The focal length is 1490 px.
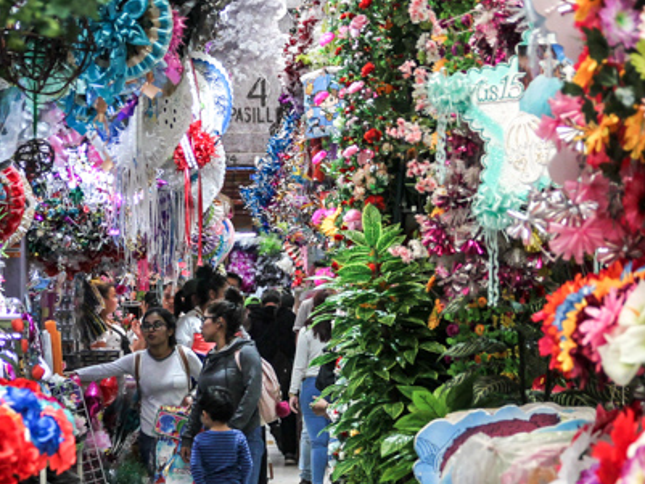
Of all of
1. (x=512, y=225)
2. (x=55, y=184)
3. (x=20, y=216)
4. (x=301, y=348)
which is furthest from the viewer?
(x=301, y=348)

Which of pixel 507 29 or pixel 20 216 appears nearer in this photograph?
pixel 507 29

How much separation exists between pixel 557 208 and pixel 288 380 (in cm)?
1033

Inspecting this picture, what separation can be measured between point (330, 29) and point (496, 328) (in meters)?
3.03

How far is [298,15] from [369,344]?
565 centimetres

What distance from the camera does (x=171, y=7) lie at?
5439mm

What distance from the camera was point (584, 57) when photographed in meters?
2.74

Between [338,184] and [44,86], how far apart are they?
4032 mm

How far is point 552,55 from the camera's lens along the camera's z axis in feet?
12.4

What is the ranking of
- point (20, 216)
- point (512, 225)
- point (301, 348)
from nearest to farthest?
point (512, 225) < point (20, 216) < point (301, 348)

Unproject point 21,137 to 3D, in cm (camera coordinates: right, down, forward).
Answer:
(-119, -41, 581)

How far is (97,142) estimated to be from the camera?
702 cm

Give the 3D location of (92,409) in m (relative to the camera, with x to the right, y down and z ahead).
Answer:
(-1.39, 1.01, 8.91)

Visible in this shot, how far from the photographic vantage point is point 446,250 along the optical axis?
19.3 ft

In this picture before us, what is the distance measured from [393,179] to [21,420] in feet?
14.8

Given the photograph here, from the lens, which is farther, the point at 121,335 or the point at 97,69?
the point at 121,335

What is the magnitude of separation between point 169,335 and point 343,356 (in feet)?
7.03

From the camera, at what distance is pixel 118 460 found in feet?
30.5

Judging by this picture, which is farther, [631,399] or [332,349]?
[332,349]

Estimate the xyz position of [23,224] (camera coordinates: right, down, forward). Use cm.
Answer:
(-135, -8, 663)

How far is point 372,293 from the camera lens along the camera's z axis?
7133 millimetres

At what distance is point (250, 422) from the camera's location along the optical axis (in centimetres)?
867

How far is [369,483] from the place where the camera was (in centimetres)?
752
